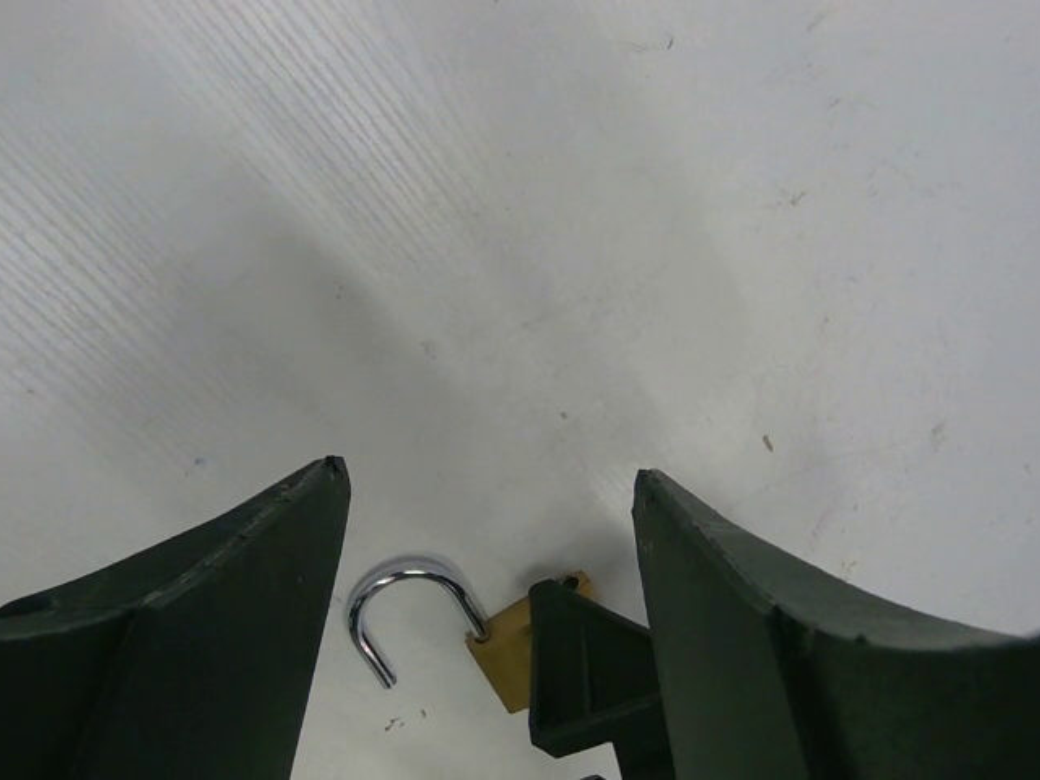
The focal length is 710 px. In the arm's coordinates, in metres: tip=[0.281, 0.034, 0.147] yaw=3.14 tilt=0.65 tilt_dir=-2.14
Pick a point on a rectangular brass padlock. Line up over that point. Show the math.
Rectangular brass padlock: at (502, 654)
Spot straight below the gripper: (364, 325)
Offset right in the image ~ 0.053 m
Offset up in the image ~ -0.165 m
Image right, in the arm's axes = (cos(yaw), sin(yaw)) = (cos(3.14), sin(3.14)) = (-1.000, 0.002)
Image up, in the arm's axes = (-sin(yaw), cos(yaw)) = (-0.002, -1.000)
Move = offset right * image right + offset up * image up = 0.053 * (-1.000, 0.002) + (-0.165) * (-0.002, -1.000) = (-0.053, 0.165) m
Goal = tip + move = (0.281, 0.034) + (-0.053, 0.165) = (0.228, 0.199) m
Distance to move = sqrt((-0.053)**2 + 0.165**2) = 0.173 m
Lined up before the move (within 0.02 m)? 0.173 >= 0.02, so no
